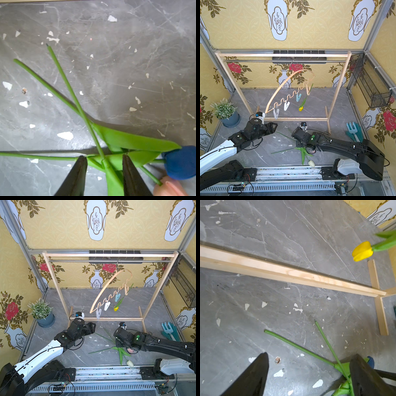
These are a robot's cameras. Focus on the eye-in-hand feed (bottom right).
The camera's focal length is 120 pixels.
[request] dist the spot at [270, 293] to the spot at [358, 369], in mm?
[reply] I'd say 190 mm.
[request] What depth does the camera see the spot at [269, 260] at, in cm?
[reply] That's 25.0 cm.
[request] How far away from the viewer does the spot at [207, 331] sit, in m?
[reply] About 0.180 m.
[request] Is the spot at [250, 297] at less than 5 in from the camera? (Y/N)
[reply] N
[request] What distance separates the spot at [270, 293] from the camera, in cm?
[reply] About 23.6 cm.
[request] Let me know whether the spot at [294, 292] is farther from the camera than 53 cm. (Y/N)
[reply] N
